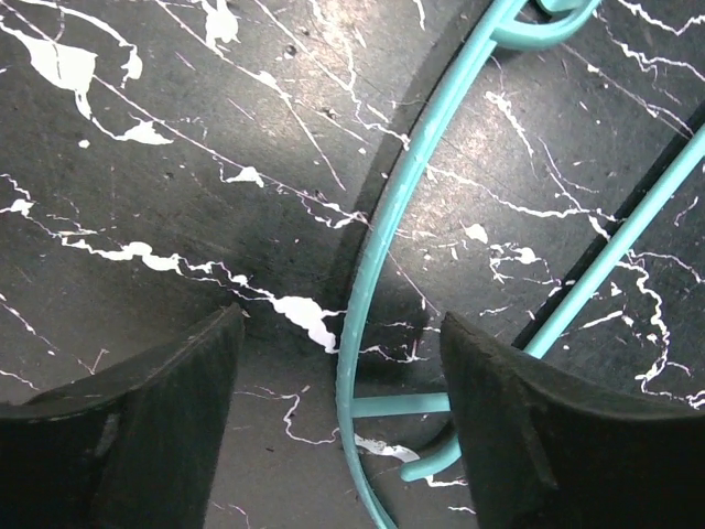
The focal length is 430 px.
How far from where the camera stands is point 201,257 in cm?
14.6

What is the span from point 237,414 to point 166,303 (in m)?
0.049

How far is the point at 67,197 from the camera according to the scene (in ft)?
0.447

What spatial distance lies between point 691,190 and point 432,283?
108 mm

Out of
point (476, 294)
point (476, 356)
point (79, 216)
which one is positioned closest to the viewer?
point (476, 356)

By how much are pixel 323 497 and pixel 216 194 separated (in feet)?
0.407

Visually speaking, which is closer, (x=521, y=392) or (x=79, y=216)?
(x=521, y=392)

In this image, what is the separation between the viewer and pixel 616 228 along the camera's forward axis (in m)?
0.164

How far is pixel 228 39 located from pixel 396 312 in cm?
10.6

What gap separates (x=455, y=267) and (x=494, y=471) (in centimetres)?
7.8

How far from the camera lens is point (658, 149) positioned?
16.0cm

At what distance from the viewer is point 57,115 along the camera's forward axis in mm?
131

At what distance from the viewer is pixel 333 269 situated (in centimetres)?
15.3

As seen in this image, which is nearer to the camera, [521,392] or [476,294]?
[521,392]

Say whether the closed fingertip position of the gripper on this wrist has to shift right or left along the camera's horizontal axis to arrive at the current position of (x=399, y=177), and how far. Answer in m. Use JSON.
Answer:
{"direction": "right", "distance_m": 0.019}

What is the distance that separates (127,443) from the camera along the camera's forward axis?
74mm

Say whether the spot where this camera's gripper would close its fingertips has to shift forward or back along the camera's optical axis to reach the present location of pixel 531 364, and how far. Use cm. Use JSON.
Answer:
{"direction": "back", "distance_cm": 5.3}

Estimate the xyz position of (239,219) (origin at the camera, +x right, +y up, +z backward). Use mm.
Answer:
(-35, 16, -145)

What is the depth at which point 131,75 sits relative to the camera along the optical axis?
132 mm

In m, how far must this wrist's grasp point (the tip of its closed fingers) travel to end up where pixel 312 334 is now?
0.013

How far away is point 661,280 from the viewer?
172mm

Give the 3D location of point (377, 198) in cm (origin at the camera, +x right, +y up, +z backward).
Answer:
(1.1, 2.4, -15.0)

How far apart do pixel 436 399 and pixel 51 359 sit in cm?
13.7

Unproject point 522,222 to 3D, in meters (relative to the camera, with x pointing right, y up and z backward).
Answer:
(0.066, 0.017, -0.159)

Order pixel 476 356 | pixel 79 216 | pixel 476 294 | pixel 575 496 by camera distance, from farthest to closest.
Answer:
pixel 476 294 → pixel 79 216 → pixel 476 356 → pixel 575 496

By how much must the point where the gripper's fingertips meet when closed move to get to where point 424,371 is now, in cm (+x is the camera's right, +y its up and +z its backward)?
(3.3, -2.1, -1.7)

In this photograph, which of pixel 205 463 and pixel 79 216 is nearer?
pixel 205 463
